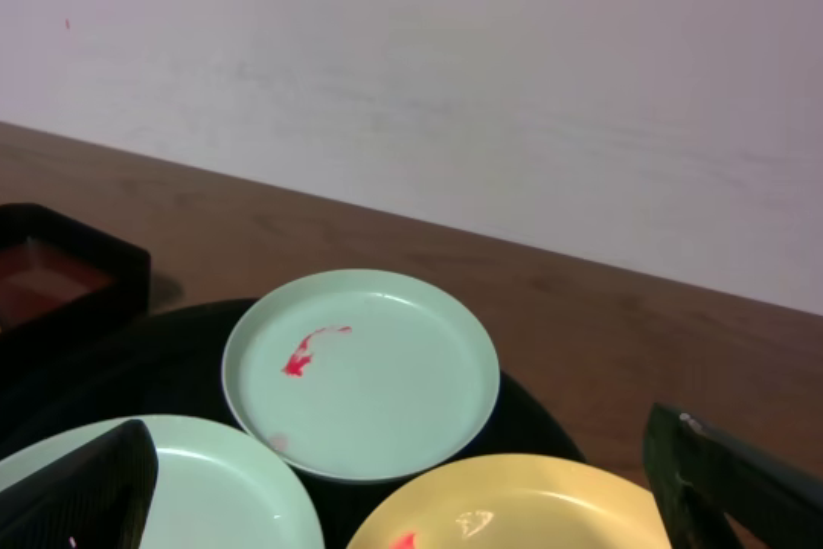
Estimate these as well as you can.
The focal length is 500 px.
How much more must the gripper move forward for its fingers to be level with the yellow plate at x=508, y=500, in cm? about 12.3 cm
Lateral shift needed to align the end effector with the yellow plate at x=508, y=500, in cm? 6.7 cm to the right
